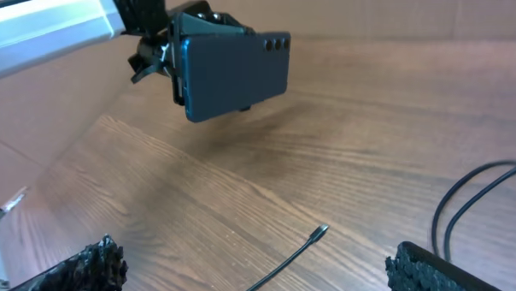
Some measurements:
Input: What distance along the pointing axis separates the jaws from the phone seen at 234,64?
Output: 21.5 centimeters
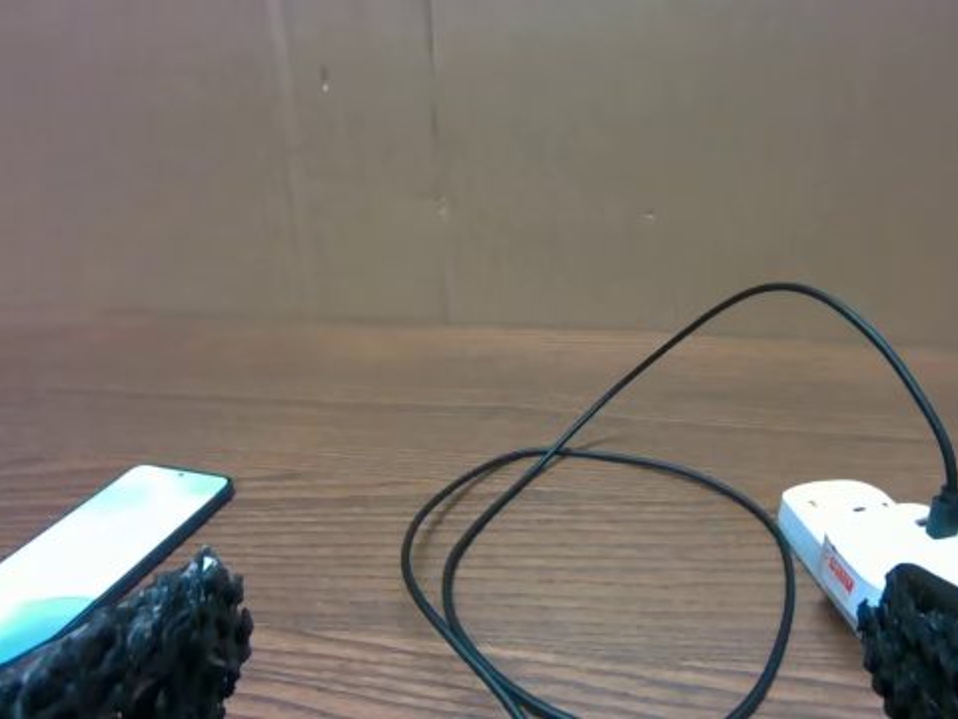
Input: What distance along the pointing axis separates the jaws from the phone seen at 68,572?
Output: 18.4 centimeters
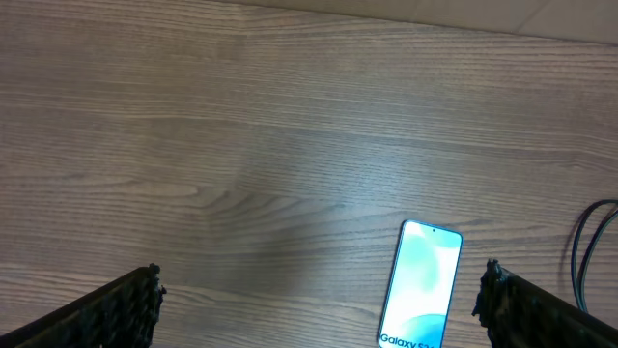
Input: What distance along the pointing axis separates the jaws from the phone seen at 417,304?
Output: 19.9 centimeters
